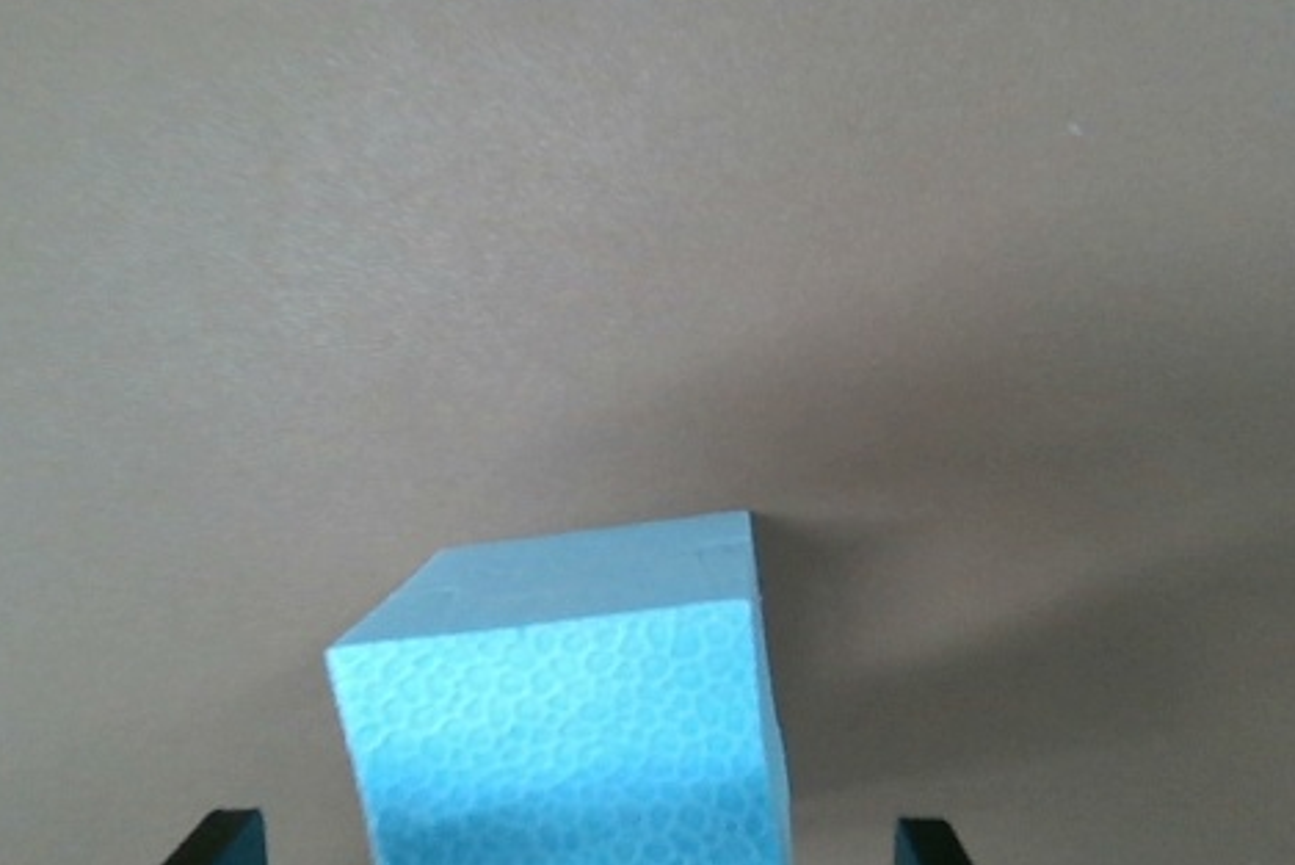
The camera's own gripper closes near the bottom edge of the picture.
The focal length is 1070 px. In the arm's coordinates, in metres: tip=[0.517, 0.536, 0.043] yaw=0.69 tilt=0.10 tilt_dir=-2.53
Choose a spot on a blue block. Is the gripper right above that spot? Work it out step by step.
Blue block: pixel (575, 791)
Where the gripper would land: (591, 838)
Gap right in the picture ~ 0.002 m
Gap up in the picture ~ 0.018 m
Picture right, in the arm's axes = (cos(yaw), sin(yaw)) = (cos(0.69), sin(0.69)) = (0.771, 0.637)
Picture up, in the arm's axes = (-sin(yaw), cos(yaw)) = (-0.637, 0.771)
Move = gap right * picture right + gap up * picture up = 0.002 * (0.771, 0.637) + 0.018 * (-0.637, 0.771) = (-0.010, 0.015) m
Target = tip + move = (0.517, 0.536) + (-0.010, 0.015) = (0.507, 0.551) m
Length of the move = sqrt((-0.010)**2 + 0.015**2) = 0.018 m
Lined up (within 0.02 m)? 0.018 < 0.02, so yes
